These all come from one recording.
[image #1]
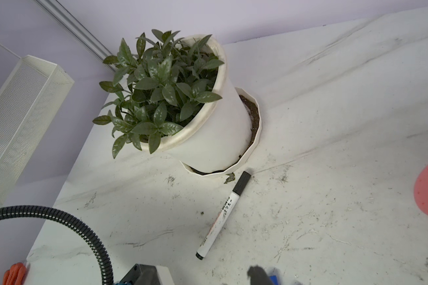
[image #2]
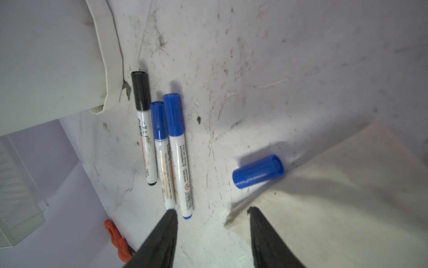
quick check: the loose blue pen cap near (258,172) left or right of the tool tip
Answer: Right
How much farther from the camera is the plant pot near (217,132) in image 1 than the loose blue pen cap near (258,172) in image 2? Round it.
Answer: 7 inches
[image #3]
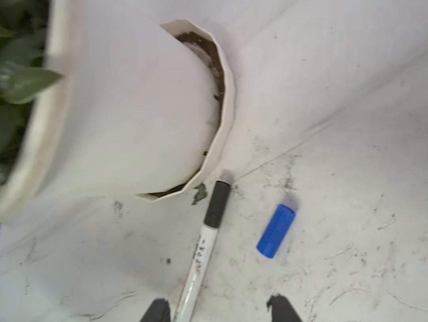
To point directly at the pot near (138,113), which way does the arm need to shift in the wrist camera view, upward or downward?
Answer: Up
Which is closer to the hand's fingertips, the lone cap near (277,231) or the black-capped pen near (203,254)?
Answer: The lone cap
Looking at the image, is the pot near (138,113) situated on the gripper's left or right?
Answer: Left
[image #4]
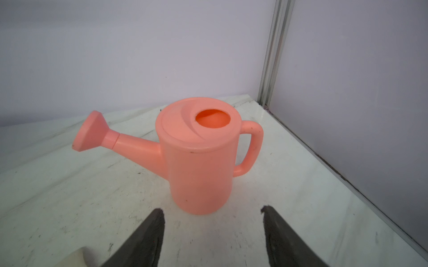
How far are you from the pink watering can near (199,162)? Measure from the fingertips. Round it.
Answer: 2 inches
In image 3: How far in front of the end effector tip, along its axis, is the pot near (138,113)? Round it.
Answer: 4 inches
